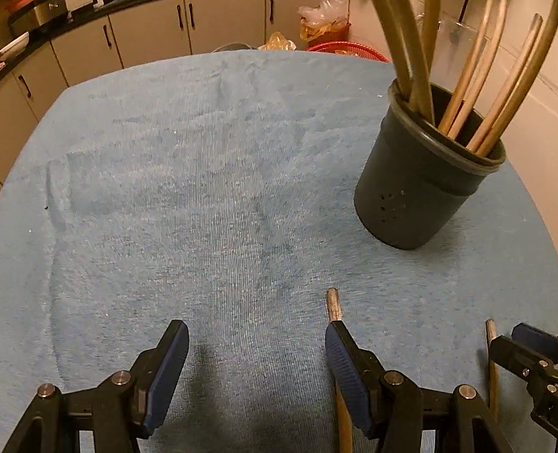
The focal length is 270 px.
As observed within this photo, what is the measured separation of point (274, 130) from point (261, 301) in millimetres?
163

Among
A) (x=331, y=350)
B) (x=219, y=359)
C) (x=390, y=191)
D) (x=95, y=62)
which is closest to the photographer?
(x=331, y=350)

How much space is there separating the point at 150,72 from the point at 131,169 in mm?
223

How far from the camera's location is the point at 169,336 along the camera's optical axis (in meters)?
0.096

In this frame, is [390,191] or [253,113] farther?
[253,113]

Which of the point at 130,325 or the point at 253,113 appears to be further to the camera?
the point at 253,113

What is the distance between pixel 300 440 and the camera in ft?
0.366

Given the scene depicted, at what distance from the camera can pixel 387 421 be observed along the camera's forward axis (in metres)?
0.058

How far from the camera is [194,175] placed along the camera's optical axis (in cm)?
20.5

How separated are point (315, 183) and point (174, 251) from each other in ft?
0.386

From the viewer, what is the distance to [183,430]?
0.108 m

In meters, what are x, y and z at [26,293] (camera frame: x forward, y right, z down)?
(0.134, -0.195, 0.045)

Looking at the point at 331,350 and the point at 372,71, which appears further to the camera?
the point at 372,71

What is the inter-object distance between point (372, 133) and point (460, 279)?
0.547 feet

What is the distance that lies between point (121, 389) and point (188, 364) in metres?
0.075

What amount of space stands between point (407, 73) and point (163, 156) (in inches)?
7.78

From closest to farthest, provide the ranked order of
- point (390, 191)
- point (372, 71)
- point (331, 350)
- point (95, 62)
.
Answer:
1. point (331, 350)
2. point (390, 191)
3. point (372, 71)
4. point (95, 62)

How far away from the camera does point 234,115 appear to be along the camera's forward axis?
0.833 ft

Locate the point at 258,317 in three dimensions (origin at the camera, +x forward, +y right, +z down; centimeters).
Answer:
(14.9, -1.1, 5.3)

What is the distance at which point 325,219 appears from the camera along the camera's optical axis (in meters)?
0.192

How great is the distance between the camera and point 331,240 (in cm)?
18.3

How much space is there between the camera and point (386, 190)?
0.535 ft

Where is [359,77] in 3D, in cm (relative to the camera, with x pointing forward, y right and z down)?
(34.2, 12.2, -22.3)
